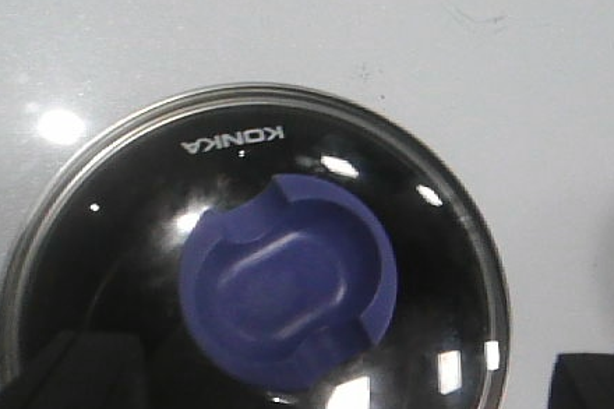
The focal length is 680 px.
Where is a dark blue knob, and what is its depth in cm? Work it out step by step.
Position in the image: (288, 282)
Opposite edges: (195, 338), (378, 222)
Span in pixels = sqrt((378 - 195)**2 + (338 - 222)**2) = 217 px
True span ~ 6.0 cm
Depth = focal length * true span / span in pixels = 680 * 6.0 / 217 = 18.8 cm
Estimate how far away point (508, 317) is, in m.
0.248
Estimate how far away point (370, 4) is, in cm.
38.6
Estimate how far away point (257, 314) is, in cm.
18.5
